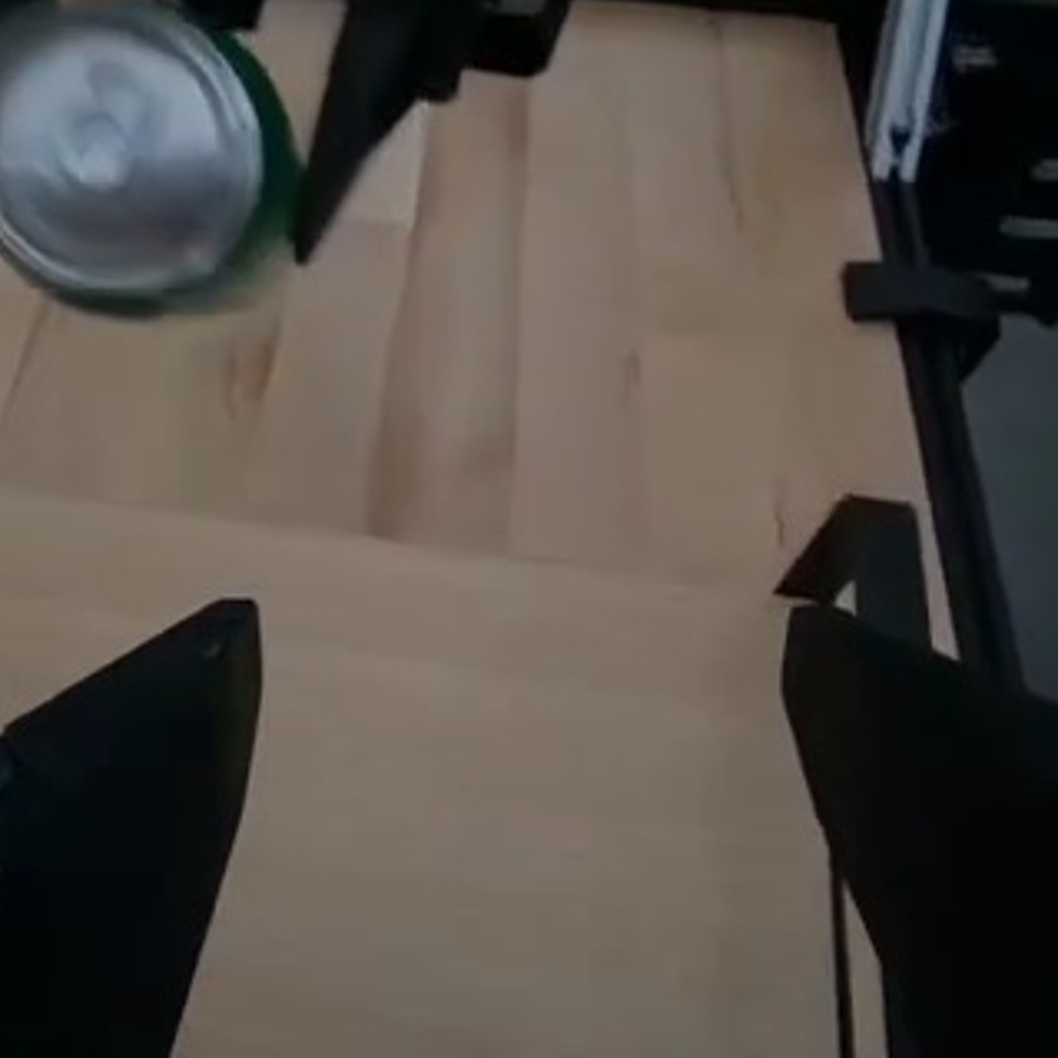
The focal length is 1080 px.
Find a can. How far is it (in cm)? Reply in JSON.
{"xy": [137, 164], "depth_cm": 20.5}
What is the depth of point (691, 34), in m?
0.513
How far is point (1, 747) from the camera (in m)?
0.072
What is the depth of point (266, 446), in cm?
37.9
